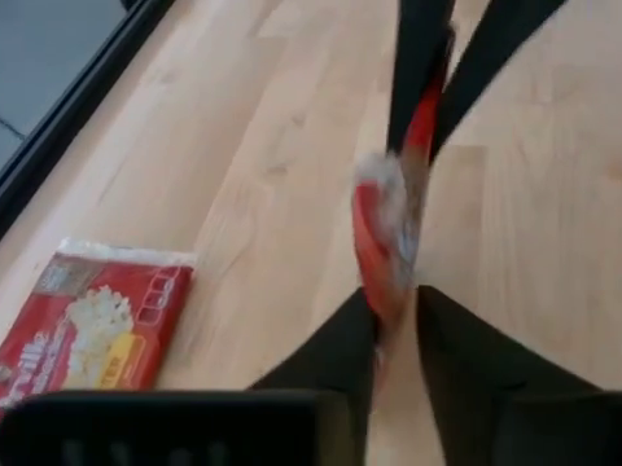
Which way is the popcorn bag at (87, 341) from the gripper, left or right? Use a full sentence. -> To reach the popcorn bag at (87, 341), the hand has to go left.
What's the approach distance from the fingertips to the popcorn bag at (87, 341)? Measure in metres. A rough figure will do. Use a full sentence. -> In the pointing direction, the distance still to close between the jaws and the popcorn bag at (87, 341) is 0.11 metres.
